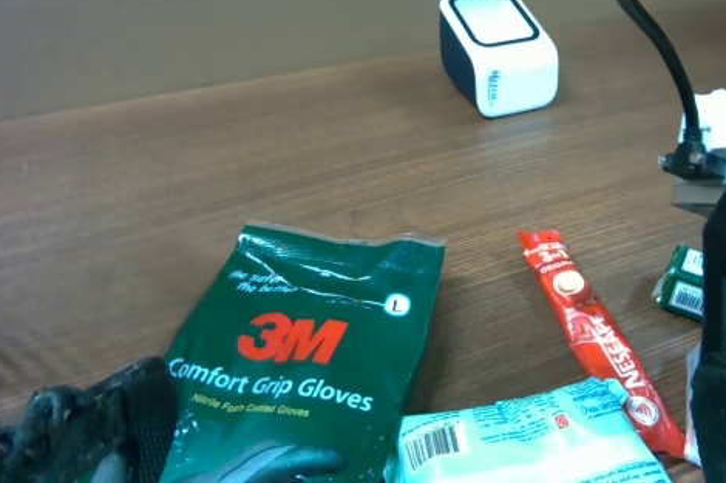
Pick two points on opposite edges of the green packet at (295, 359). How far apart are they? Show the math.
True size ≈ 13.3 cm
Opposite edges: (169, 350), (417, 368)
Apparent size = √((417 − 169)² + (368 − 350)²) = 249 px
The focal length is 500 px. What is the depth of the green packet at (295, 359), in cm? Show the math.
Distance = focal length × true size ÷ apparent size = 500 × 13.3 ÷ 249 = 26.7 cm
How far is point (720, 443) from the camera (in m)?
0.08
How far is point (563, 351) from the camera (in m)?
0.28
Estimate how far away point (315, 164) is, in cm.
43.1
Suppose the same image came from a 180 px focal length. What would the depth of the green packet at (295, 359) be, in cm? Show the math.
Distance = focal length × true size ÷ apparent size = 180 × 13.3 ÷ 249 = 9.6 cm
